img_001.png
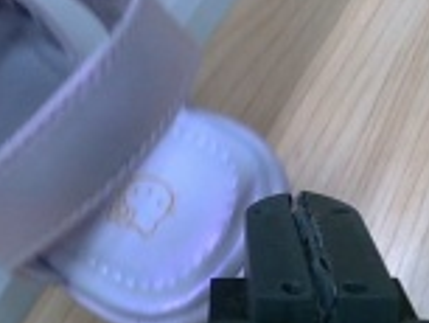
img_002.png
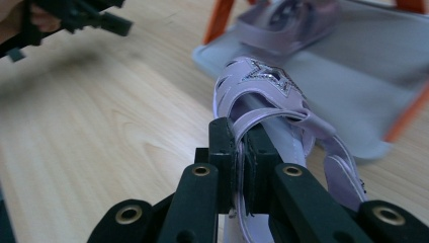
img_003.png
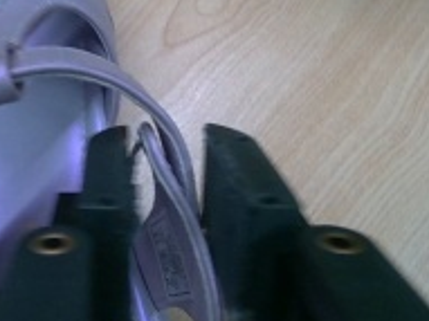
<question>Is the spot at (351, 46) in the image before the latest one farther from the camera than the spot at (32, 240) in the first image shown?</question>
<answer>Yes</answer>
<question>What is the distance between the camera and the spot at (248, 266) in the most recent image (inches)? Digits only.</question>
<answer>3.2</answer>
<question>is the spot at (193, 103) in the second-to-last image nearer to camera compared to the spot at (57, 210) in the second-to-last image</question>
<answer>No</answer>
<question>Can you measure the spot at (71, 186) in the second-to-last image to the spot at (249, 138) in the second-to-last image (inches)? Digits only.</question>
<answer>7.8</answer>
